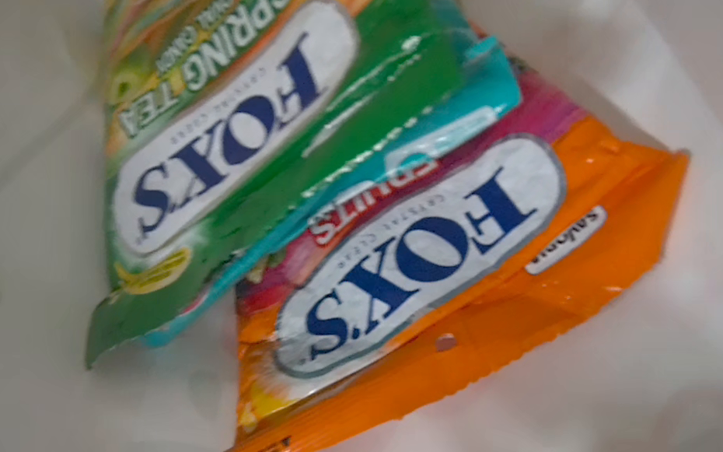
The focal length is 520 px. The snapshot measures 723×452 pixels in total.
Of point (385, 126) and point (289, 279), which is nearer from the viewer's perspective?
point (385, 126)

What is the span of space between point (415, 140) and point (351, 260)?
0.123 feet

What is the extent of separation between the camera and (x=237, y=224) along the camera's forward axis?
0.155 metres

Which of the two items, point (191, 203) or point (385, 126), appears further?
point (191, 203)

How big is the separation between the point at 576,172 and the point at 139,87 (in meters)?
0.141

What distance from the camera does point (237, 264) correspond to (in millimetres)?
155

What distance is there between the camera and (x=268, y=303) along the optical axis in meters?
0.164

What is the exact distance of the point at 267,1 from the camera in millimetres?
160

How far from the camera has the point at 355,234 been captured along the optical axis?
5.99 inches

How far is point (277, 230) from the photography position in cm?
15.0

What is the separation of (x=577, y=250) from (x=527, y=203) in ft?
0.064

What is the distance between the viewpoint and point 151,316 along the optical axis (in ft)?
0.537

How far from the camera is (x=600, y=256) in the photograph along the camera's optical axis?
14.4 centimetres

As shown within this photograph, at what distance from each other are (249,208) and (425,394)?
2.77 inches

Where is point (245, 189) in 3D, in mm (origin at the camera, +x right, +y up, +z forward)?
(-33, 9, 156)

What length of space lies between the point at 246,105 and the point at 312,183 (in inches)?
1.28

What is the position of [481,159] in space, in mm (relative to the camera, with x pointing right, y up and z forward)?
(33, 16, 146)

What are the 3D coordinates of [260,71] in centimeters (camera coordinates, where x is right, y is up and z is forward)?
(-2.9, 4.0, 15.9)

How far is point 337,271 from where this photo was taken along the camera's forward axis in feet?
0.503

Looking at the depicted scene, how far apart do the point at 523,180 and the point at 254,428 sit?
10.2 centimetres
